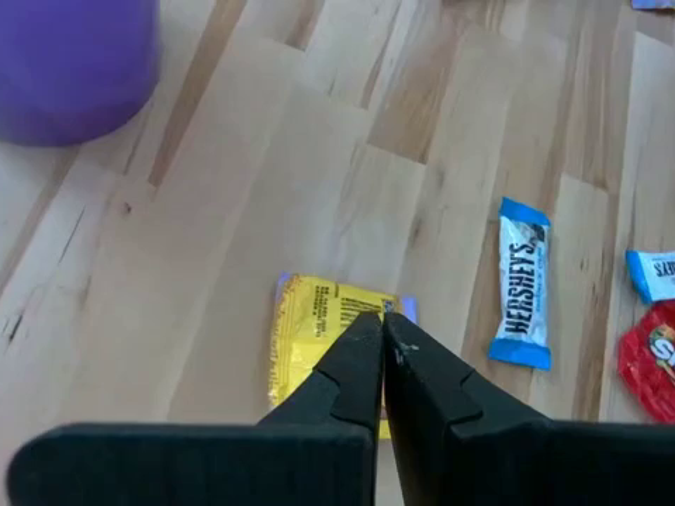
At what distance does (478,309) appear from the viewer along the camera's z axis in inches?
9.98

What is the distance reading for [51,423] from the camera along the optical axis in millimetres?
199

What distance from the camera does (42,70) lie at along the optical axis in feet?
0.556

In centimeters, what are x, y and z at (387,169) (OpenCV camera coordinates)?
(2.9, -4.9, 26.6)

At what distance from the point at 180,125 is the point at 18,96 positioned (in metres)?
0.079

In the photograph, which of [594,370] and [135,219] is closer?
[135,219]

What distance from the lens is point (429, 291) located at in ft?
0.822

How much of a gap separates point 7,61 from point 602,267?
12.27 inches

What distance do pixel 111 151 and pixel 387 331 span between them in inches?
8.04

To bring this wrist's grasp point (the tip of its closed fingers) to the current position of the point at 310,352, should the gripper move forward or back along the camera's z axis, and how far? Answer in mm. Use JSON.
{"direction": "forward", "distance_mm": 101}

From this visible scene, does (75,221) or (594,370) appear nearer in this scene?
(75,221)

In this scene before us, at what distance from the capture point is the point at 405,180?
0.872 feet

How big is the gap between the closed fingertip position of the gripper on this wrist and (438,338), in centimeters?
14.4

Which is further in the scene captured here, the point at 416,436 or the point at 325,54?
the point at 325,54

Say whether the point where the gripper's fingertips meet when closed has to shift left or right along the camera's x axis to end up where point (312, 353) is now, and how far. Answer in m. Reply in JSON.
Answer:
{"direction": "left", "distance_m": 0.023}

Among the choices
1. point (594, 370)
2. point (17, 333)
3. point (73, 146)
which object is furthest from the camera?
point (594, 370)

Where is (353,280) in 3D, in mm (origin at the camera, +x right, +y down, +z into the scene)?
(9, 15, 244)

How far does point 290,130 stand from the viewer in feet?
0.853

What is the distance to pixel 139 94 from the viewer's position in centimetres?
23.5

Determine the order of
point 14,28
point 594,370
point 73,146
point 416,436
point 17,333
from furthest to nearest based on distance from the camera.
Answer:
point 594,370 → point 73,146 → point 17,333 → point 14,28 → point 416,436

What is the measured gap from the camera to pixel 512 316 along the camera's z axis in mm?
243

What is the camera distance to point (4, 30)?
0.143 m

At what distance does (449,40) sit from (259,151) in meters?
0.153

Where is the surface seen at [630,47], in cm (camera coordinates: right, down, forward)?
(21.8, -15.3, 33.4)

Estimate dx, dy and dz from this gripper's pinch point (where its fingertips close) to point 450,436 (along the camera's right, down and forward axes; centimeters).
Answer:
(0.3, 0.4, -5.1)

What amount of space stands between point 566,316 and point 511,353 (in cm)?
4.9

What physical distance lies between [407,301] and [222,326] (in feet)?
0.317
